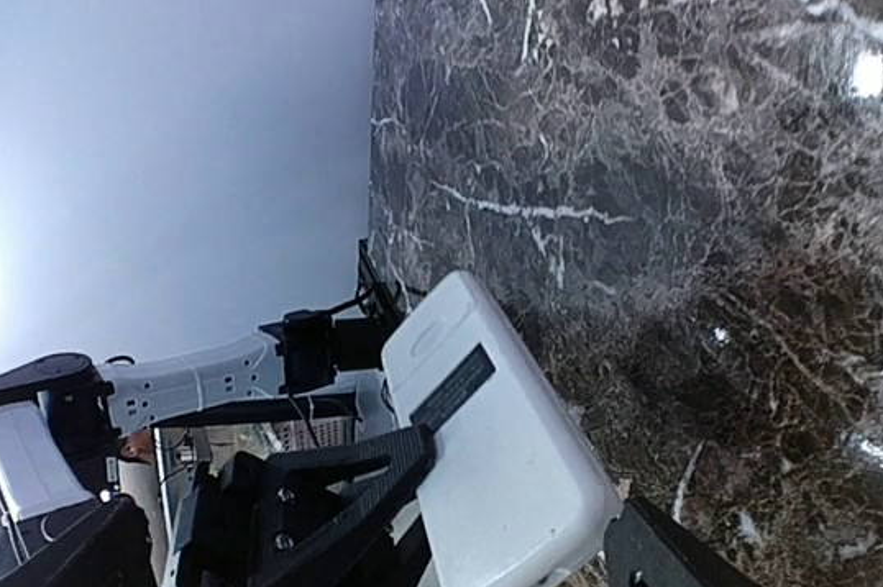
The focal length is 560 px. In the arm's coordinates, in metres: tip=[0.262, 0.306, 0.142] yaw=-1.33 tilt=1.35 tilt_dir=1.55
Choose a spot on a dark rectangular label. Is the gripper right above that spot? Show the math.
Dark rectangular label: at (476, 368)
Going straight down, the gripper lands at: (833, 404)
Offset right in the picture ≈ -0.072 m
Offset up in the picture ≈ 0.000 m
Picture right, in the arm's axes = (cos(yaw), sin(yaw)) = (cos(-1.33), sin(-1.33)) = (0.238, -0.971)
Picture up, in the arm's axes = (-sin(yaw), cos(yaw)) = (0.971, 0.238)
Move = offset right · picture right + offset up · picture up = -0.072 · (0.238, -0.971) + 0.000 · (0.971, 0.238) = (-0.017, 0.070) m
New position = tip + move = (0.262, 0.306) + (-0.017, 0.070) = (0.245, 0.376) m
Length of the move = √((-0.017)² + 0.070²) = 0.072 m
Lined up (within 0.02 m)? 0.072 ≥ 0.02, so no
